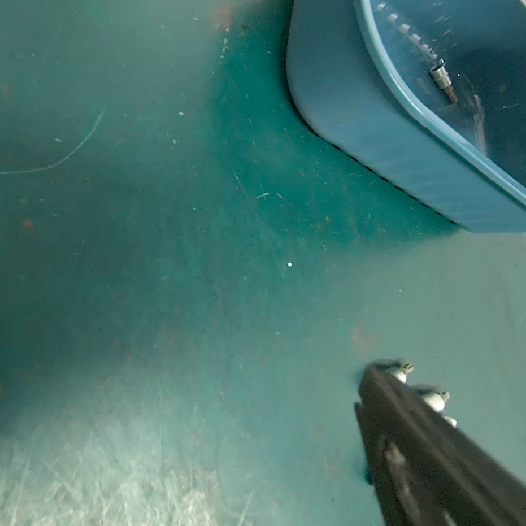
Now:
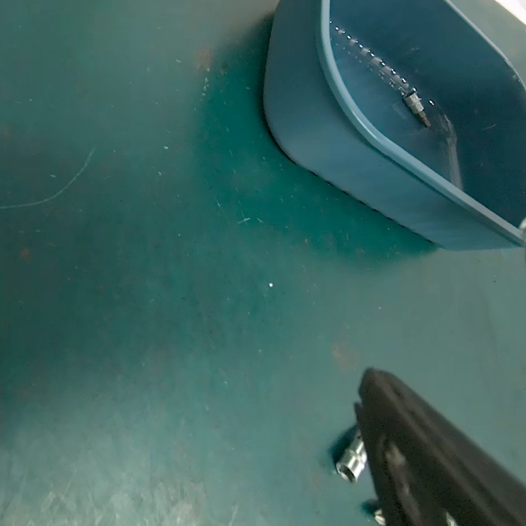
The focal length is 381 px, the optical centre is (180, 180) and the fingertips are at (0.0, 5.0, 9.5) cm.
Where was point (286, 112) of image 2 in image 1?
[311, 79]
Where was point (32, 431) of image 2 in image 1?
[35, 416]
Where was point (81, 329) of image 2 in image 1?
[88, 308]
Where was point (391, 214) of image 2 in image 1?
[415, 193]
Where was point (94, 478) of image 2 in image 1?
[101, 466]
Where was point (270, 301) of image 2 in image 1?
[288, 281]
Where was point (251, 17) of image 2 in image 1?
out of view
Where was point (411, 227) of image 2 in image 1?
[435, 207]
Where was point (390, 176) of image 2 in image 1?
[421, 150]
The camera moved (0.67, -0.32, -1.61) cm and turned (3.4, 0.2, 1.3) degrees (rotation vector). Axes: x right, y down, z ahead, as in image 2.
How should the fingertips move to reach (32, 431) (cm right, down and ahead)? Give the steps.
Same point in image 1: (35, 416)
Lens distortion: small, but non-square pixels can throw off triangulation
Depth: about 13.8 cm
Right of the camera: about -5.4 cm
Down from the camera: about 8.5 cm
Offset = (right, down, depth) - fingertips = (-5.4, 8.5, 13.8) - (0.0, 5.0, 9.5) = (-5.4, 3.5, 4.3) cm
Between the fingers? no
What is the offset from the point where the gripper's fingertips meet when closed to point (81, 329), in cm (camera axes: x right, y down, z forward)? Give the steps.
Same point in image 1: (88, 308)
Lens distortion: small
With the camera's turn undone = (88, 308) rotated by (-3.4, -0.2, -1.3) degrees = (88, 336)
Disparity in x = 88 - 81 = 7 px, too small to triangulate
Depth: about 15.5 cm
Right of the camera: about -4.0 cm
Down from the camera: about 5.7 cm
Offset = (right, down, depth) - fingertips = (-4.0, 5.7, 15.5) - (0.0, 5.0, 9.5) = (-4.0, 0.7, 6.0) cm
Between the fingers? no
